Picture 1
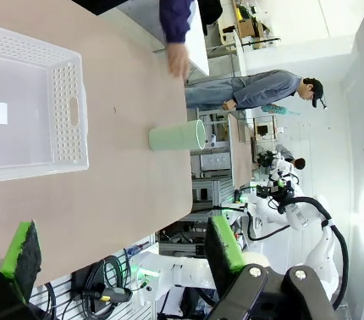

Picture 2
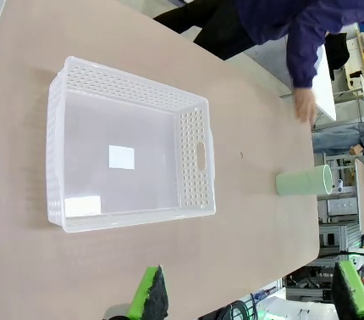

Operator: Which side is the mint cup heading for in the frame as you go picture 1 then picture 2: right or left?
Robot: right
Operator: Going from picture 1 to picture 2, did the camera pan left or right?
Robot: left
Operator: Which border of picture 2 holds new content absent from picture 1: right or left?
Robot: left
